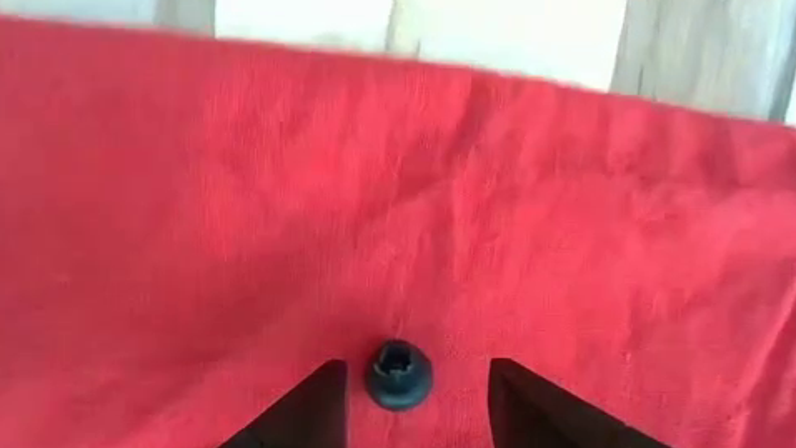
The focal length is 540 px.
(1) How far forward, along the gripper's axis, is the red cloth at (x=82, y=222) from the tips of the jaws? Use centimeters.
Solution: 1.0cm
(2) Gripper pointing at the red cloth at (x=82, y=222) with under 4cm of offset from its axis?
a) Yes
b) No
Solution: b) No
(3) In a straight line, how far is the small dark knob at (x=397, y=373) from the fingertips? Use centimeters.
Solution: 0.7cm
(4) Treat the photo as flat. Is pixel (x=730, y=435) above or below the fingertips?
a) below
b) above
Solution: a) below
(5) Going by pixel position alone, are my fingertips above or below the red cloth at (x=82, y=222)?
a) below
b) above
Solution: a) below
